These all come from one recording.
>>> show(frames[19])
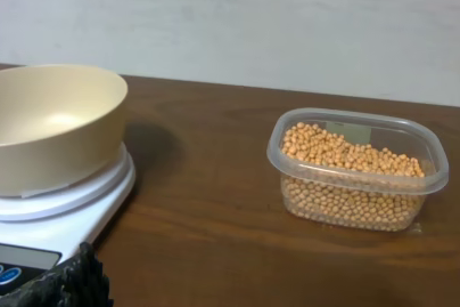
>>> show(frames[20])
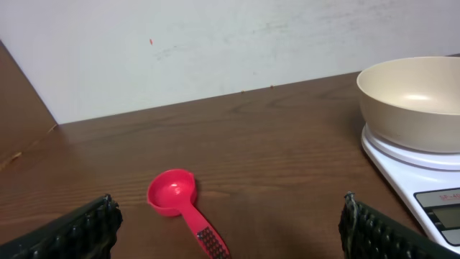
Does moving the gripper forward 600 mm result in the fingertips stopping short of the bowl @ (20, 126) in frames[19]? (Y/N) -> N
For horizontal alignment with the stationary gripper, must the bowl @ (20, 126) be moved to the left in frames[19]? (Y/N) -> N
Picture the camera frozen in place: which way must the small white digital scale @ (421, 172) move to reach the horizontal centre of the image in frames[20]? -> Left
